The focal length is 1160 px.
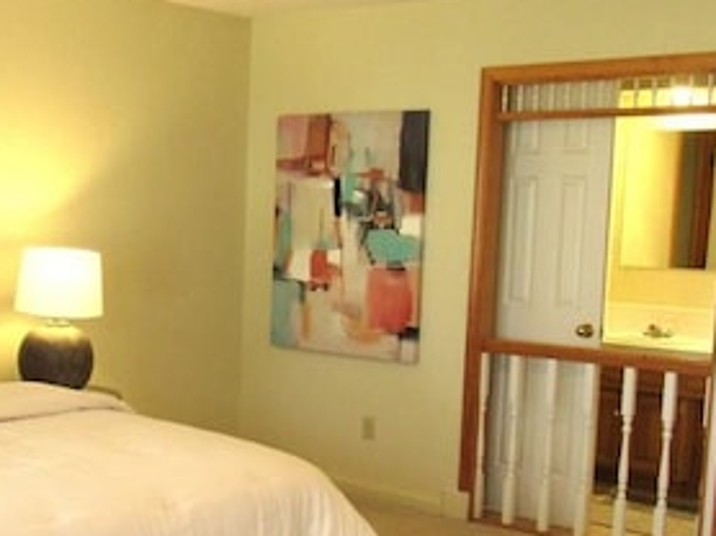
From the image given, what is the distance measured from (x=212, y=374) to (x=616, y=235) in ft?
7.72

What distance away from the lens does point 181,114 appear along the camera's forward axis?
5790 millimetres

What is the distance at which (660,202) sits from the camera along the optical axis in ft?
21.5

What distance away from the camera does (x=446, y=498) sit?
5588mm

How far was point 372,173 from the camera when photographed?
5.76m

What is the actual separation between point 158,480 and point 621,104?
9.80 feet

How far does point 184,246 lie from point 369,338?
1049 millimetres

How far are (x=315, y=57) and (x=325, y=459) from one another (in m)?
2.04

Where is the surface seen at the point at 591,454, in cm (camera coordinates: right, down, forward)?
(101, 83, 528)

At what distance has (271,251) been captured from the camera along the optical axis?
20.1 ft

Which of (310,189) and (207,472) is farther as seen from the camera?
(310,189)

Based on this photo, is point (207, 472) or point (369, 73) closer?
point (207, 472)

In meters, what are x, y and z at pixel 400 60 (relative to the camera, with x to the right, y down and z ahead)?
(0.18, -0.97, 5.66)

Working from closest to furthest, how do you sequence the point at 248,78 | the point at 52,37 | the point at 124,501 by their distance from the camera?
the point at 124,501, the point at 52,37, the point at 248,78

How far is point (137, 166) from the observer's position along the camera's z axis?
5.59 m

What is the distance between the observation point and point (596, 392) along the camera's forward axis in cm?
525

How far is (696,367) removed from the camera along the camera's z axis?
501 centimetres

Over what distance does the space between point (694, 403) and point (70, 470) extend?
381 centimetres

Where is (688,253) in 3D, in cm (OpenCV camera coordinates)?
(171, -6, 649)

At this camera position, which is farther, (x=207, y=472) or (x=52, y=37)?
(x=52, y=37)

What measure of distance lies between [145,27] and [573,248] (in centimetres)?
223

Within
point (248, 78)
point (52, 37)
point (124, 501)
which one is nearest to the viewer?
point (124, 501)

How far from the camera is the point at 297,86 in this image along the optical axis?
600 cm
